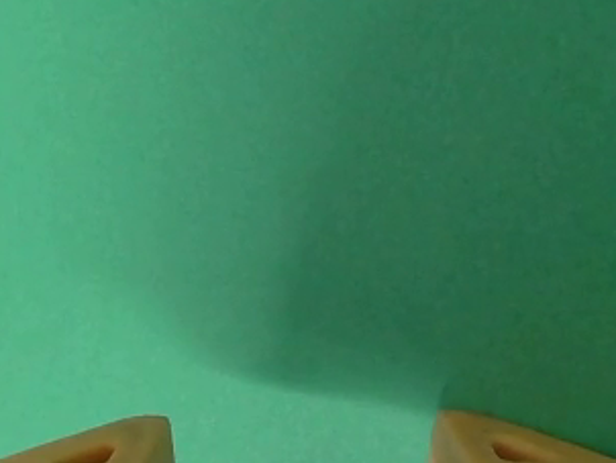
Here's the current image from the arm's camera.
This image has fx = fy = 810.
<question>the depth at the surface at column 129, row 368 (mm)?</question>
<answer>123</answer>
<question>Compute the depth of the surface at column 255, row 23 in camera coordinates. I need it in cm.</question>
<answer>8.8</answer>
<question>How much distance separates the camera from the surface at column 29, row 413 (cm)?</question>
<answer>14.6</answer>
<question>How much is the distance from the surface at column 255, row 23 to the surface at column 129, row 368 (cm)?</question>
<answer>5.9</answer>
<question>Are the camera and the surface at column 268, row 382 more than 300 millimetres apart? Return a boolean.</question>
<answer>False</answer>
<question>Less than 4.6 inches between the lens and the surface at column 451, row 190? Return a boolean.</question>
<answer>True</answer>
